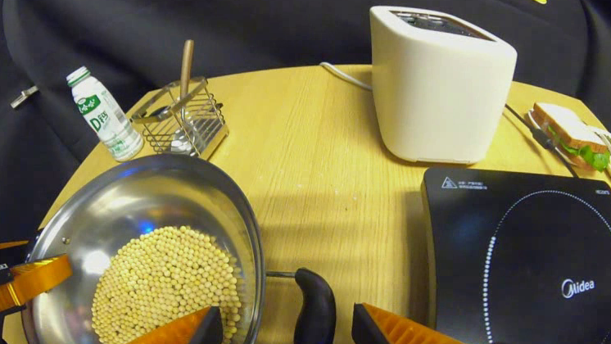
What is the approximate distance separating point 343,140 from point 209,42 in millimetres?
510

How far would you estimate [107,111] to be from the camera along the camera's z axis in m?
0.311

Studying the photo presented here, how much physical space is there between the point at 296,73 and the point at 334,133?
0.832 ft

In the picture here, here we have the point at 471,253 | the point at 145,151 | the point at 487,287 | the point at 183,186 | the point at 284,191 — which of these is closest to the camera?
the point at 487,287

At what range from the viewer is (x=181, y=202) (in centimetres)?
22.9

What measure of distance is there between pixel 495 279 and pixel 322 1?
0.645 metres

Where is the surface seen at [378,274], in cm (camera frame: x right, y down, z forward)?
(6.3, 9.6, 20.2)

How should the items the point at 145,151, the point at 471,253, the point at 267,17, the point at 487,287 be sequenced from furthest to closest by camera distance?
the point at 267,17 → the point at 145,151 → the point at 471,253 → the point at 487,287

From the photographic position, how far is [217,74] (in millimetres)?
659

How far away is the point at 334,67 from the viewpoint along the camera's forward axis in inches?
19.37

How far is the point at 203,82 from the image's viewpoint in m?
0.317

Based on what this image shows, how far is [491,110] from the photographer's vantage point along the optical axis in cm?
20.5

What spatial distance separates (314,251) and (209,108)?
264 mm

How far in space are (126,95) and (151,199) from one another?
587 millimetres

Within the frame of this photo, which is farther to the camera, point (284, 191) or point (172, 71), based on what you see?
point (172, 71)

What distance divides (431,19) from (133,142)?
19.09 inches

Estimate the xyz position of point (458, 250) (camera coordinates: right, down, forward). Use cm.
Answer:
(11.1, 6.0, 16.0)

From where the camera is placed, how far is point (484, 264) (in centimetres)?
14.6

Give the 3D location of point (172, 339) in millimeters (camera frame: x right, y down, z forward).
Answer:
(-61, 87, 87)

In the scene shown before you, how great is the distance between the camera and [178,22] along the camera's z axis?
1.678 feet

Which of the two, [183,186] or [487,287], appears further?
[183,186]

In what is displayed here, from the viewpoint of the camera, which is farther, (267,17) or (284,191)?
(267,17)

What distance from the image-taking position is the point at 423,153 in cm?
27.2
